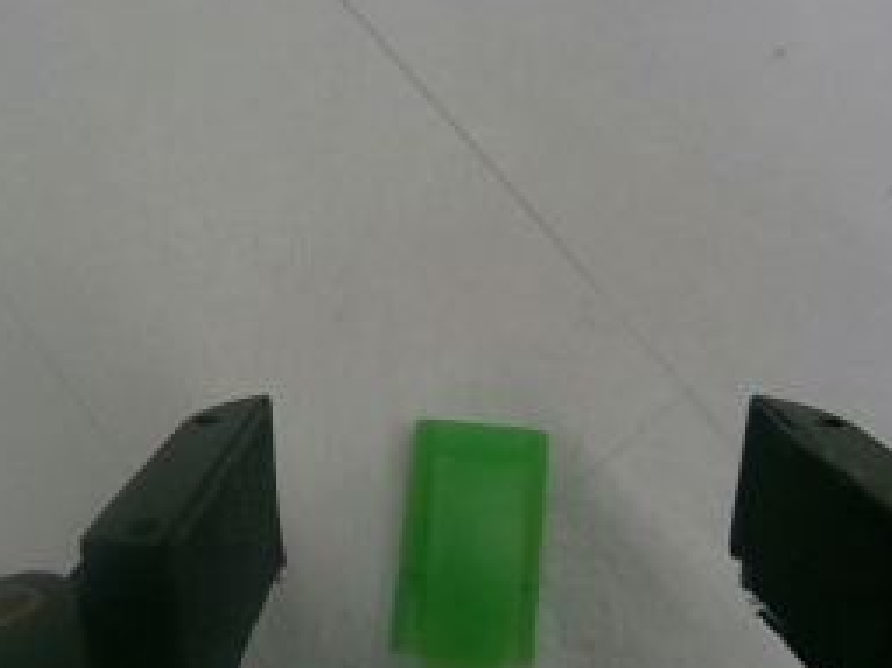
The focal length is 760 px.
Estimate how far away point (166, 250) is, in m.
0.151
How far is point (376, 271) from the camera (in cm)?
15.0
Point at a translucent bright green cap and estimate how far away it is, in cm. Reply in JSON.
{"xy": [480, 466], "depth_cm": 12.9}
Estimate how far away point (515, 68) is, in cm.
15.7
